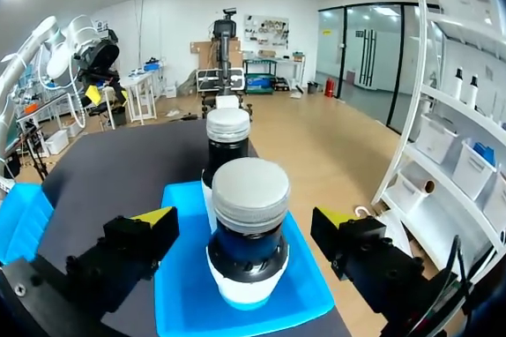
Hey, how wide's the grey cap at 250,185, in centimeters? Close to 3.2 cm.
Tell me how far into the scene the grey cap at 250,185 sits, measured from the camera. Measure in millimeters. I'd estimate 79 mm.
